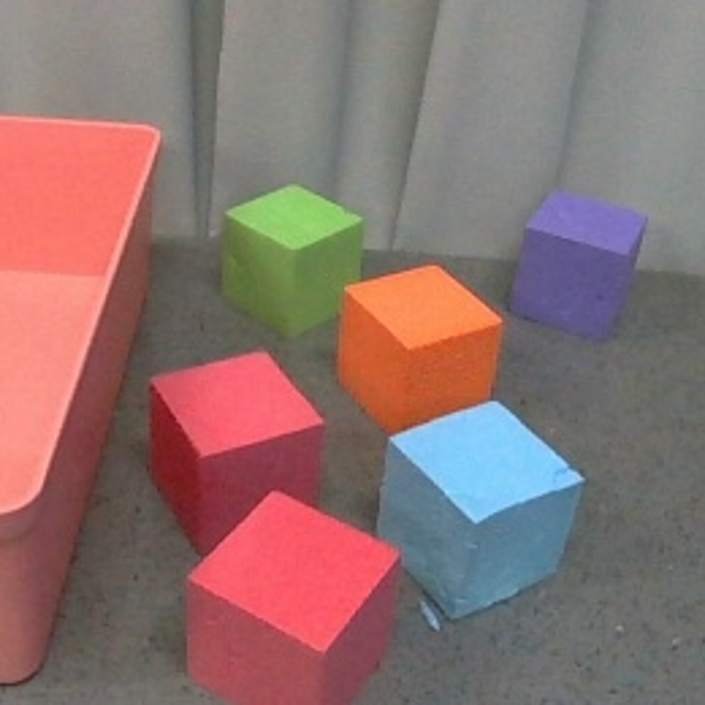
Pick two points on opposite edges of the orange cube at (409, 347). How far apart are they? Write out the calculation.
Physical size ≈ 9.0 cm
Opposite edges: (340, 368), (499, 322)
Apparent size = √((499 − 340)² + (368 − 322)²) = 166 px
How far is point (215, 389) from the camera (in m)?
0.491
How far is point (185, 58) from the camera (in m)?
0.672
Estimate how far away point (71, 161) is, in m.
0.641
